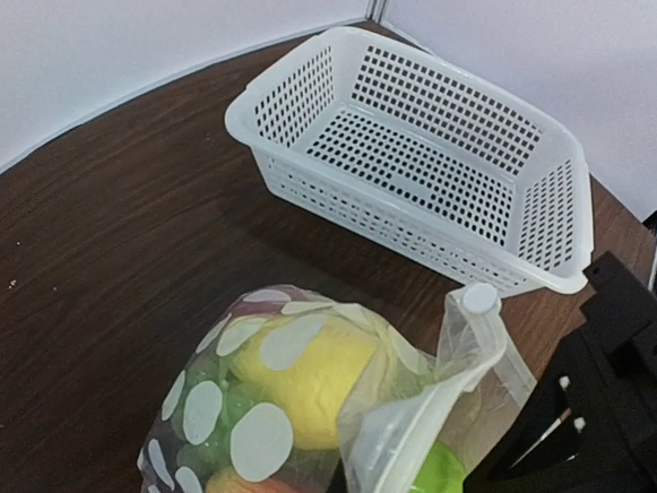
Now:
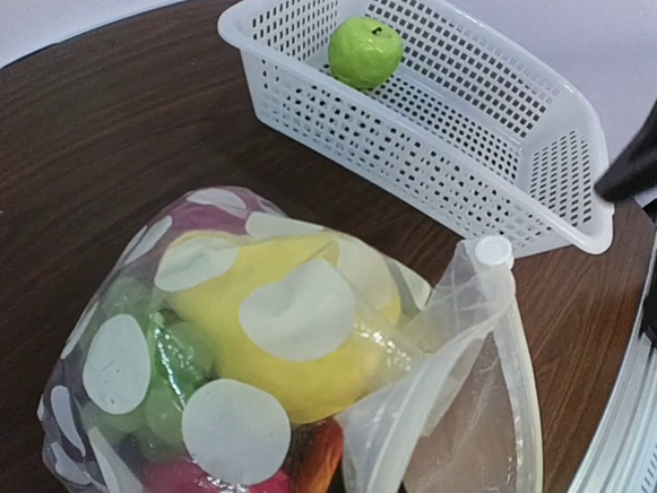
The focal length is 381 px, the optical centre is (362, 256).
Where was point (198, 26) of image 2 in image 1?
[209, 99]
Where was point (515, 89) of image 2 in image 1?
[503, 132]
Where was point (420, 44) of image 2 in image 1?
[411, 98]
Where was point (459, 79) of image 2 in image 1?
[451, 127]
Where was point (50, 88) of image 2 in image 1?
[82, 170]
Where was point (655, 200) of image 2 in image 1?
[655, 212]
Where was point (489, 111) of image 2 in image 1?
[481, 154]
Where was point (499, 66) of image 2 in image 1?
[486, 111]
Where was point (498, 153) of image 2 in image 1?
[492, 194]
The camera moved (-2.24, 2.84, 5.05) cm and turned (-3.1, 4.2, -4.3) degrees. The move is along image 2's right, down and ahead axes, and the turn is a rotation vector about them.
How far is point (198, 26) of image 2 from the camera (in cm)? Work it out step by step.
Match in image 1: (209, 99)
Lens distortion: too large to triangulate
Estimated depth ~ 37.5 cm
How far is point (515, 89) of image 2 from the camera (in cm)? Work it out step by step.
Match in image 1: (503, 132)
Lens distortion: too large to triangulate
Estimated depth ~ 40.4 cm
